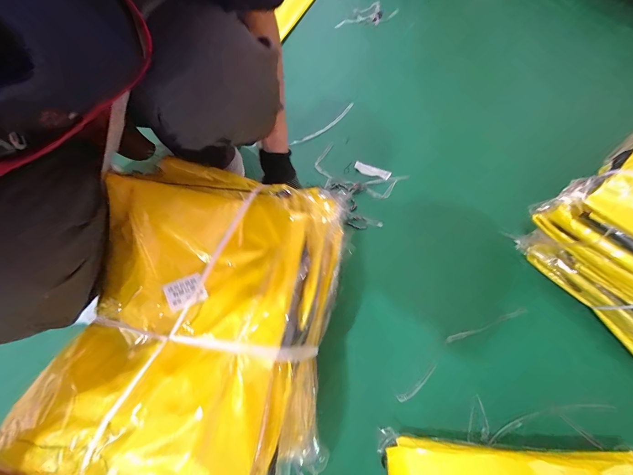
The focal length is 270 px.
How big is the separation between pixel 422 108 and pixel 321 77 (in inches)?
18.56

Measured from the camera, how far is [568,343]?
0.445 meters

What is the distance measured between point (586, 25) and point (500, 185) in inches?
17.76

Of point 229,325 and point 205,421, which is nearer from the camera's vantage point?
point 205,421

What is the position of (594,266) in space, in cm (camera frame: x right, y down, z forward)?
(39.1, 4.1, 38.4)

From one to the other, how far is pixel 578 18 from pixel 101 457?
1.297 m

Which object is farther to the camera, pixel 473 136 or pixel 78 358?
pixel 473 136

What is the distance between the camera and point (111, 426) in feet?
0.792

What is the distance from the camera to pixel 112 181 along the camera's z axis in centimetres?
30.0

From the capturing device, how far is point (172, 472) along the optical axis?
8.73 inches

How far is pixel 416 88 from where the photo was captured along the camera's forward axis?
3.305 ft

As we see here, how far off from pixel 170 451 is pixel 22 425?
14.3 centimetres

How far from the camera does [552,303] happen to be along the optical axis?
0.469 meters

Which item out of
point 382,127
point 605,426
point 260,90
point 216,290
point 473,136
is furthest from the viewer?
point 382,127

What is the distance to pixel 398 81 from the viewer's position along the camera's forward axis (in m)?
1.018

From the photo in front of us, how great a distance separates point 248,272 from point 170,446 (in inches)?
6.37

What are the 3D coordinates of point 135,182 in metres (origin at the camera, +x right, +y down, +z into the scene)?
(-0.200, -0.061, 0.303)

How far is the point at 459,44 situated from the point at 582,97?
0.409 meters

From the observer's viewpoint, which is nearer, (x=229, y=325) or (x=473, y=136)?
(x=229, y=325)

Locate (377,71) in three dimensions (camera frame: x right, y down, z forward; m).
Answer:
(0.233, -0.635, 1.043)

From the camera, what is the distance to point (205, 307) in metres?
0.295

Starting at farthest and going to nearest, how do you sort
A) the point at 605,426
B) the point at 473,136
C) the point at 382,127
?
the point at 382,127 → the point at 473,136 → the point at 605,426

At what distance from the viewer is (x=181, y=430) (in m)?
0.231
